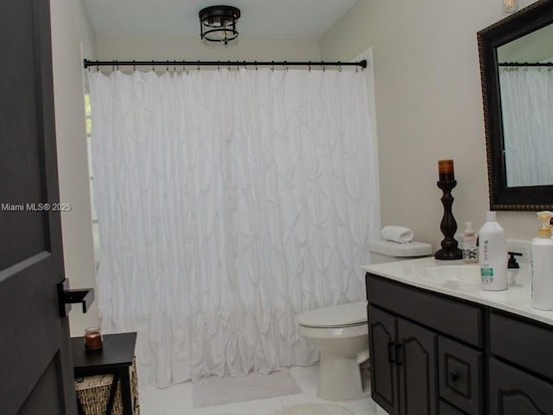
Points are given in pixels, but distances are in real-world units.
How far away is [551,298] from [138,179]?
2216 mm

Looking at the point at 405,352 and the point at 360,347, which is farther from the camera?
the point at 360,347

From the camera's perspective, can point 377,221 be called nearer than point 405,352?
No

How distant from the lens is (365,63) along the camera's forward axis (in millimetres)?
3083

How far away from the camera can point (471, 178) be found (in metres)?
2.23

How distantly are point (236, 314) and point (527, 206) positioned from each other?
1.79m

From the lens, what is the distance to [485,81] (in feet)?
6.80

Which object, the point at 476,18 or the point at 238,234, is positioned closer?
the point at 476,18

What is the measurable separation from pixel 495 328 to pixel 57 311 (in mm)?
1252

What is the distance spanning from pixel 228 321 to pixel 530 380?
194 centimetres

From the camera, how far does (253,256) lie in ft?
9.69

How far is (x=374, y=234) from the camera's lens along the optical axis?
10.3 ft

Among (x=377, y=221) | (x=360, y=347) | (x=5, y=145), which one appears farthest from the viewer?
(x=377, y=221)

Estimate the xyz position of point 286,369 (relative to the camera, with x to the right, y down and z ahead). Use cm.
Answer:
(7, 107, 306)

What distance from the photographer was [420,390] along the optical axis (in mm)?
1856

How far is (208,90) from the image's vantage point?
2.88m

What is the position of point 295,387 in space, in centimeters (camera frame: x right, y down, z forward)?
(11, 108, 280)

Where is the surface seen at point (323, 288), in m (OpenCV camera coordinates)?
(0.31, 0.54, 3.07)

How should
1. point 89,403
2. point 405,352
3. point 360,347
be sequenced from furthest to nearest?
point 360,347
point 405,352
point 89,403

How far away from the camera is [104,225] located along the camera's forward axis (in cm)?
274

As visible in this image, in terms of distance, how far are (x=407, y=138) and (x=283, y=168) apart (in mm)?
776

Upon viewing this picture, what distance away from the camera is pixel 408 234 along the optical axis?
2.56m

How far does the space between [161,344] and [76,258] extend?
1.03 metres
